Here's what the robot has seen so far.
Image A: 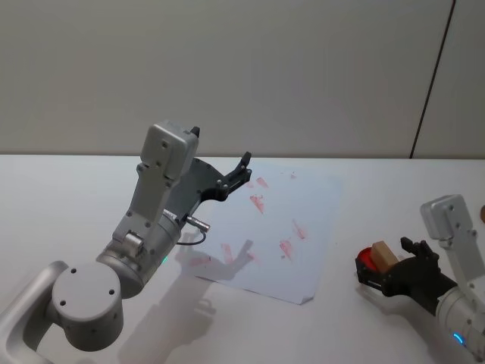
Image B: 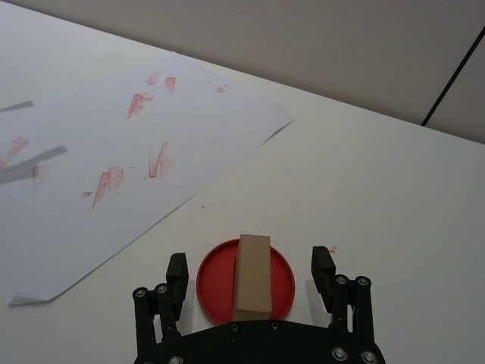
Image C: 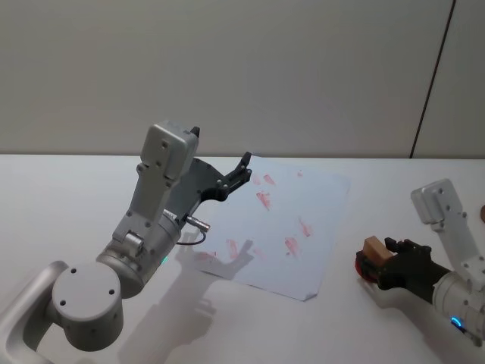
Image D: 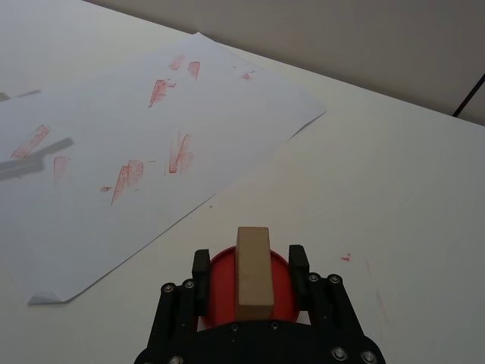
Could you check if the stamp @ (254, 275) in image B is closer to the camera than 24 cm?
Yes.

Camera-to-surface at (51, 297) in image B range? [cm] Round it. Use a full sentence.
From the look of it, the surface at (51, 297) in image B is 18 cm from the camera.

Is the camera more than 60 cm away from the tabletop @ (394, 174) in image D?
No.

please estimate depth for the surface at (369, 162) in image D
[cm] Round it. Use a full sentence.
The surface at (369, 162) in image D has a depth from the camera of 28 cm.

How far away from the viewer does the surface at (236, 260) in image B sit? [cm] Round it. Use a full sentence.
The distance between the lens and the surface at (236, 260) in image B is 19 cm.

